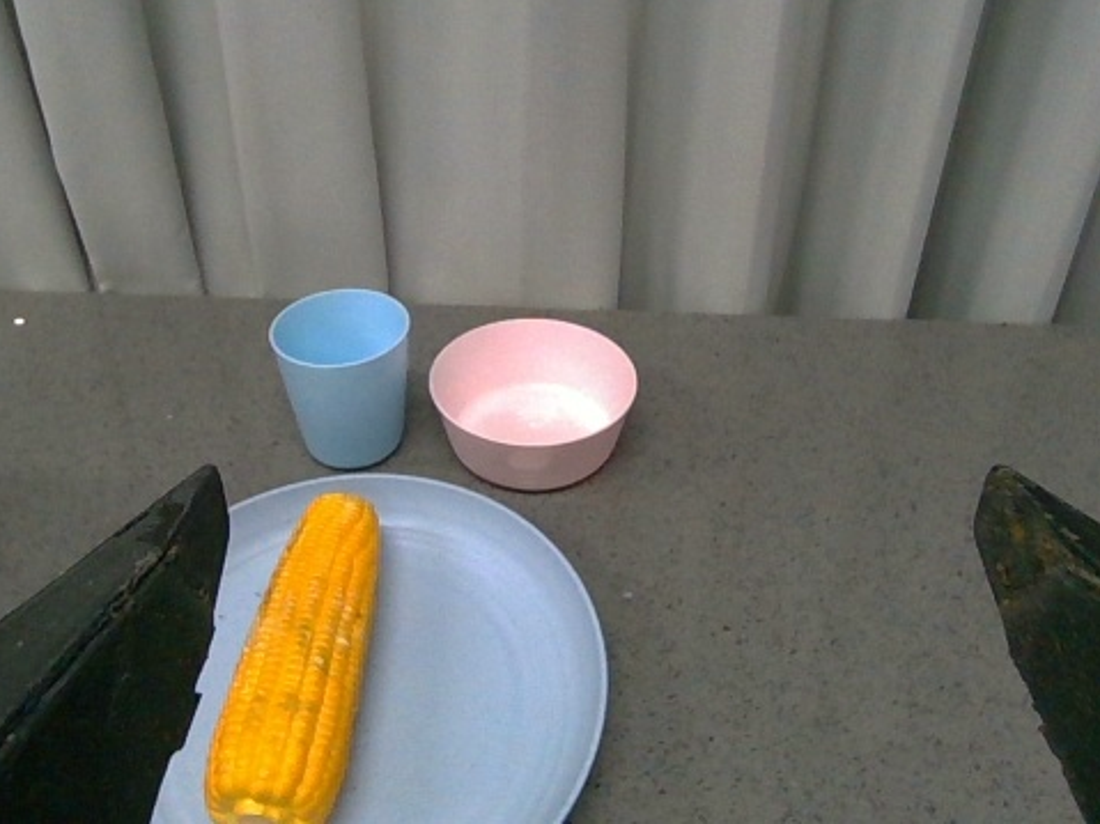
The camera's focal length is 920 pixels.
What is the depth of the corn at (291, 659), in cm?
37.3
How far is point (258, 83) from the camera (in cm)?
59.2
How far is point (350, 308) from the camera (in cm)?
54.4
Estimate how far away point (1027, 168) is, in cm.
61.8
